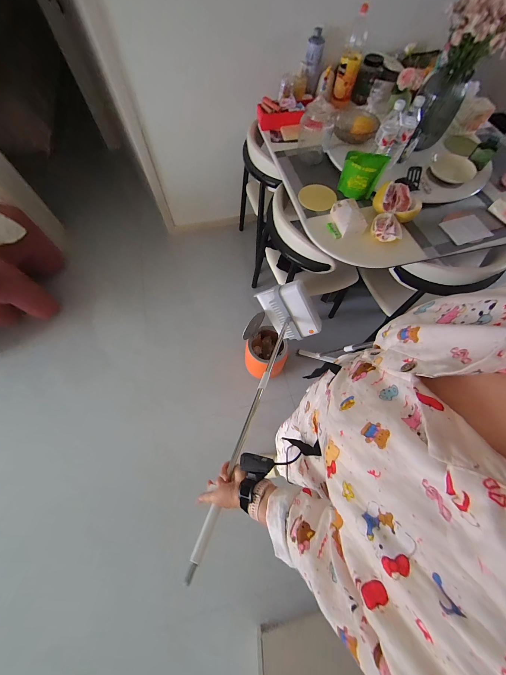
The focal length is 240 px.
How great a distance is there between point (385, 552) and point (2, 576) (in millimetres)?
1932

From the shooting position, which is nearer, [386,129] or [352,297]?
[386,129]

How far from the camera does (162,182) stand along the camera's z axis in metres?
1.65

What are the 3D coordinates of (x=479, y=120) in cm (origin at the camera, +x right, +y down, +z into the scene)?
(107.5, -102.7, 113.8)

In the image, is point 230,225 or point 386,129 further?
point 230,225

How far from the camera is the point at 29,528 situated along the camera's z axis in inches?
54.37

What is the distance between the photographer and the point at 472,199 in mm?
1012

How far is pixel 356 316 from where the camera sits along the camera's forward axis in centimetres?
165.4

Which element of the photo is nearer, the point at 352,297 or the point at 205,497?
the point at 205,497

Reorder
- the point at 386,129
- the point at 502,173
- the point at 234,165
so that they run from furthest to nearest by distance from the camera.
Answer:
the point at 234,165 > the point at 502,173 > the point at 386,129

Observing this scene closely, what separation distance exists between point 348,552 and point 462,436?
16.7 cm

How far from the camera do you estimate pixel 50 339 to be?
1.80 metres

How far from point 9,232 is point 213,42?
1.43 m

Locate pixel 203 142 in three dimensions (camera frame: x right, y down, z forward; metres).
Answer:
(-0.320, -1.256, 1.555)

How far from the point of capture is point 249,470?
0.51 meters

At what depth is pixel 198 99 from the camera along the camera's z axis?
1.32m

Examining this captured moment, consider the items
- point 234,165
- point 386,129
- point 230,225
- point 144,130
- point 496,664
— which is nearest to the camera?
point 496,664

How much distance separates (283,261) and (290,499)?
1.05 meters

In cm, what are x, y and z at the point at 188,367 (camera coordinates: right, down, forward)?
(-37.1, 17.4, 141.1)

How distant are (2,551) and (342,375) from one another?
6.672ft

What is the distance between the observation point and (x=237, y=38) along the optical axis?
103.6cm

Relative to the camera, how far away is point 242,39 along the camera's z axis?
3.410 feet

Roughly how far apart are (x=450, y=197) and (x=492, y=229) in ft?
0.68
